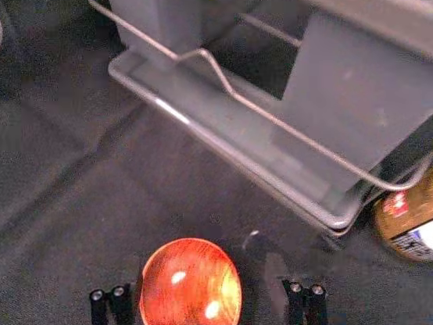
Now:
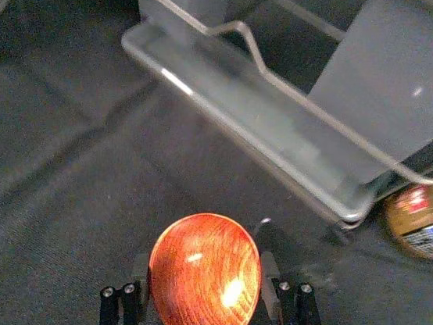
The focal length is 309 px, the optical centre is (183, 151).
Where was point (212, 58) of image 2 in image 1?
[196, 78]
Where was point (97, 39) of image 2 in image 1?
[86, 69]
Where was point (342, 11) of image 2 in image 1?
hidden
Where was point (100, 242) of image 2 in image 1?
[96, 264]
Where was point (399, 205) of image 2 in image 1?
[385, 209]
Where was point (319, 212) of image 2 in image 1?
[307, 220]
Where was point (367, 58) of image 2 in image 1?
[320, 74]
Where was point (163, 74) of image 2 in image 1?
[149, 97]
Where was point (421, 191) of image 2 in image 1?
[402, 195]
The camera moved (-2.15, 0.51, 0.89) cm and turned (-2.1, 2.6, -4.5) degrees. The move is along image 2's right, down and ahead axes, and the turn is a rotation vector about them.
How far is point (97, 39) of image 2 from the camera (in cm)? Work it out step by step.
Same point in image 1: (86, 69)
Lens distortion: small
With the camera's turn undone = (86, 69) rotated by (2.1, -2.6, 4.5) degrees = (77, 47)
Parallax in x = 77 - 97 = -20 px
Pixels from centre = 77 - 183 = -106 px
Depth = (focal length * move right - pixels from centre * move ahead) / parallax = (309 * (-2.15) - (-106) * 0.89) / (-20) = (-664.35 - (-94.34)) / (-20) = -570.01 / (-20) = 28.5 cm
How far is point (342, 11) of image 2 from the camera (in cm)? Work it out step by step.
Same point in image 1: hidden, so can't triangulate
Estimated depth ~ 33.1 cm
